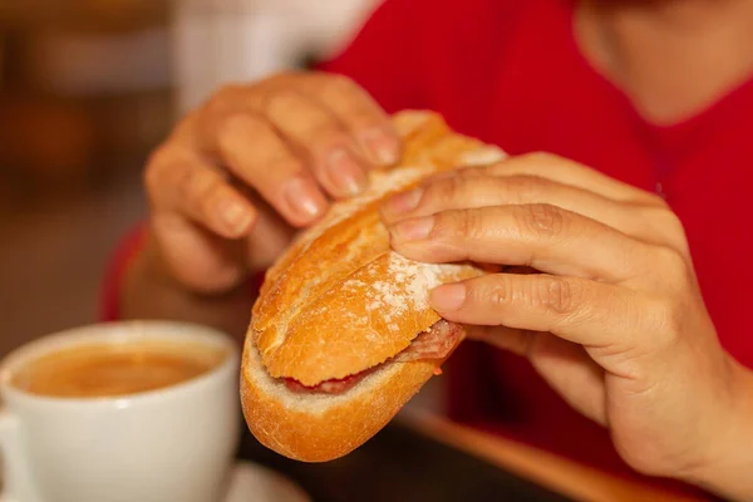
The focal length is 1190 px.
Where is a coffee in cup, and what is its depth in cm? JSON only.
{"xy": [116, 368], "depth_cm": 47.5}
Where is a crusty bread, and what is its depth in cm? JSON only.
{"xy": [349, 310], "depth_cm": 37.3}
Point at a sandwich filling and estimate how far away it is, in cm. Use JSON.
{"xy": [413, 353], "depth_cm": 38.2}
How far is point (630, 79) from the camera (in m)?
0.543
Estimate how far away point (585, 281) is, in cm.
37.2
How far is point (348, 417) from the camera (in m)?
0.371
